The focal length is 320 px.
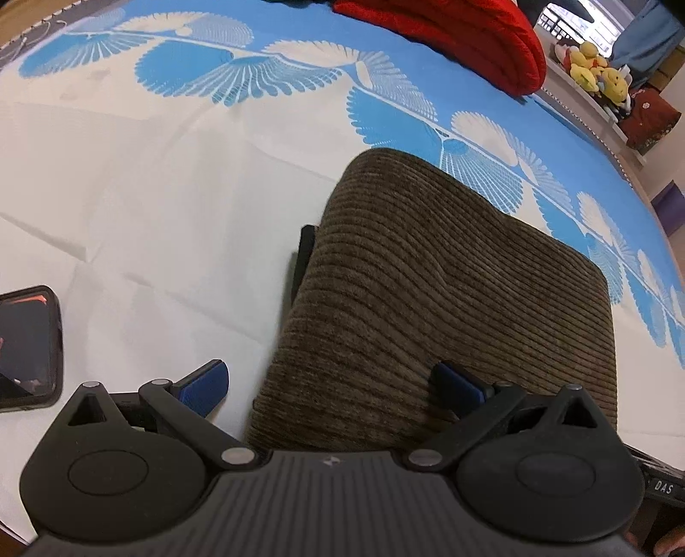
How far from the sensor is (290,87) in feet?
1.032

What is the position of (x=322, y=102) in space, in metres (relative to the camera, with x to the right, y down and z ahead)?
(-0.013, -0.206, 0.317)

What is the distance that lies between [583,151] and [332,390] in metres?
1.073

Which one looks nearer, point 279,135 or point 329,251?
point 329,251

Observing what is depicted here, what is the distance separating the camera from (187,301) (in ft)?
0.584

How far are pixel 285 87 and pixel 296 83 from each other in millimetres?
20

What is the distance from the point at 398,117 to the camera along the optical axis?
35.4 cm

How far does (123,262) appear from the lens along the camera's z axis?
0.174m

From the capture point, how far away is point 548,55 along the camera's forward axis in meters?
1.213

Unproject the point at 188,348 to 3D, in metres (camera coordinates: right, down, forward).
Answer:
(-0.083, 0.035, 0.166)

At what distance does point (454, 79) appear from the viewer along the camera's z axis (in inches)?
20.84

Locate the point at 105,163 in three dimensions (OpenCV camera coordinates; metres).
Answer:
(-0.190, -0.102, 0.200)

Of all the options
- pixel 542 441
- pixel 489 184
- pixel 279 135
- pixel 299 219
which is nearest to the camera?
pixel 542 441

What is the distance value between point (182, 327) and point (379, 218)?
0.416ft

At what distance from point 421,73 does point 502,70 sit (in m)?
0.330

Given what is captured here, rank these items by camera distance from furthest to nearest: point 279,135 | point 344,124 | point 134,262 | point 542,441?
point 344,124, point 279,135, point 134,262, point 542,441

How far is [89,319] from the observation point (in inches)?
5.96

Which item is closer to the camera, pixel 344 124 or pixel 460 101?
pixel 344 124

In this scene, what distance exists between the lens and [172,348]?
6.41 inches

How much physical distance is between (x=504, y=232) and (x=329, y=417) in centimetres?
17.7

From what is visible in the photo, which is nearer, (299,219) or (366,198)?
(366,198)

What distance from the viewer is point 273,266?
20.7 centimetres

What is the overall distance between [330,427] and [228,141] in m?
0.240
